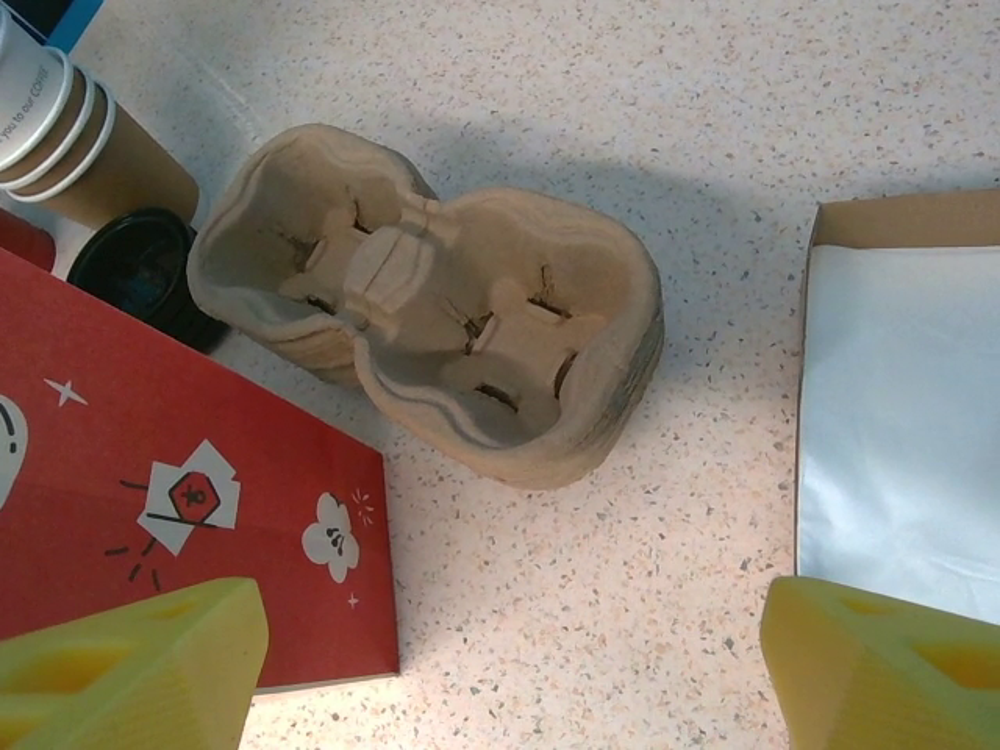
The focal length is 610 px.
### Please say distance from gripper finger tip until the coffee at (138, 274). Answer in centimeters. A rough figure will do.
38 centimeters

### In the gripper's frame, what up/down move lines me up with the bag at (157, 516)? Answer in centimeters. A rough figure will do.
down 4 centimeters

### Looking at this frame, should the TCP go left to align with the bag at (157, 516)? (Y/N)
Y

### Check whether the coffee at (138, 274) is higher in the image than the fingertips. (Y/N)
Y

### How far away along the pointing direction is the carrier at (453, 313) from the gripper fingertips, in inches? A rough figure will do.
7 inches

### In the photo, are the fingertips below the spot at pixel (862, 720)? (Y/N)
N

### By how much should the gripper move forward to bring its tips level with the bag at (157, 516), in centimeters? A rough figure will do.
7 centimeters

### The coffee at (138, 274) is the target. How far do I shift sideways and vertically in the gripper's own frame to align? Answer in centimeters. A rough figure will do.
left 23 centimeters, down 4 centimeters

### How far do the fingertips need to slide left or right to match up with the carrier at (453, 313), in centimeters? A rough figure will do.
left 2 centimeters

